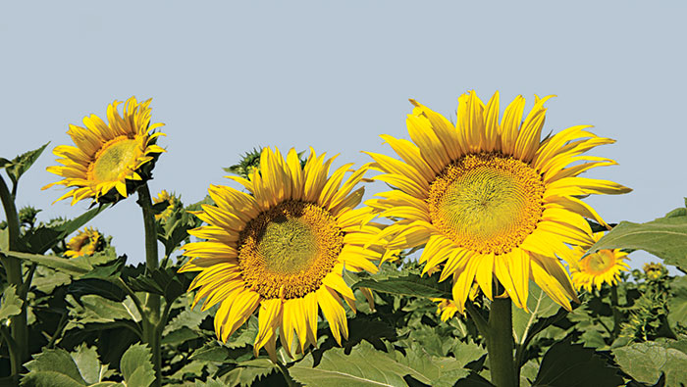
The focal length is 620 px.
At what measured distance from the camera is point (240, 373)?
3.26 meters

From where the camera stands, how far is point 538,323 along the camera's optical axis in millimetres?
2320

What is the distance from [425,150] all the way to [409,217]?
0.25 m

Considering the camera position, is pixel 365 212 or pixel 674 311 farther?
pixel 674 311

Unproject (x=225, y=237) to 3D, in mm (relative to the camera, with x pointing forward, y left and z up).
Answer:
(2480, 471, -176)

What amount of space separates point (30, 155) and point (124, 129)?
88 cm

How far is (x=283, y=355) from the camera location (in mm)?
2754

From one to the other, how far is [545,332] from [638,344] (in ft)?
9.31

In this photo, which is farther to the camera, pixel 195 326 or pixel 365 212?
pixel 195 326

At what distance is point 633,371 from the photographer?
7.83ft

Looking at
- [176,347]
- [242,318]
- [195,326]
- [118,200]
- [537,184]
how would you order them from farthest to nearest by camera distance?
[176,347] → [195,326] → [118,200] → [242,318] → [537,184]

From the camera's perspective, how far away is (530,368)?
2.70 metres

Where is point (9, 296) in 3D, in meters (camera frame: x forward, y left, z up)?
(3.27, 1.75, -0.54)

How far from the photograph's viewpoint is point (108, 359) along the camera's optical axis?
3814 mm

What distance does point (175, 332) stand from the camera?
3494 millimetres

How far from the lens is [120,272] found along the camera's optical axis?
9.68ft

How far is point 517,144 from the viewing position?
205 centimetres

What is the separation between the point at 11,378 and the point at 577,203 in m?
2.98

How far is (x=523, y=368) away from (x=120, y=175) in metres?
2.06

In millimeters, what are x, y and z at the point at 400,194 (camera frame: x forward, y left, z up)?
(2008, -185, -3)

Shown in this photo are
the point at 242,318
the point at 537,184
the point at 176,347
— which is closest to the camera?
the point at 537,184

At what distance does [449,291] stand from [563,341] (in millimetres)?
562

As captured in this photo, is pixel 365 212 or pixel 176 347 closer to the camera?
pixel 365 212
